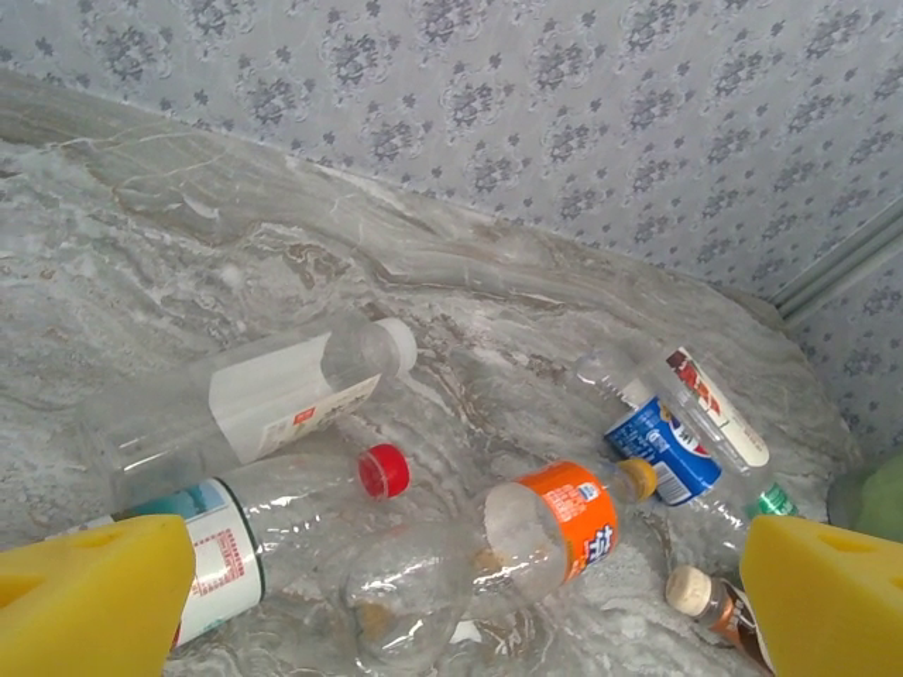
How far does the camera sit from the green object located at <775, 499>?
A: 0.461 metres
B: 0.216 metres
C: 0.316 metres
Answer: A
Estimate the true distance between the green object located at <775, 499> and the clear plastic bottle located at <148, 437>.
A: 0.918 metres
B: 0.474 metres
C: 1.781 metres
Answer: B
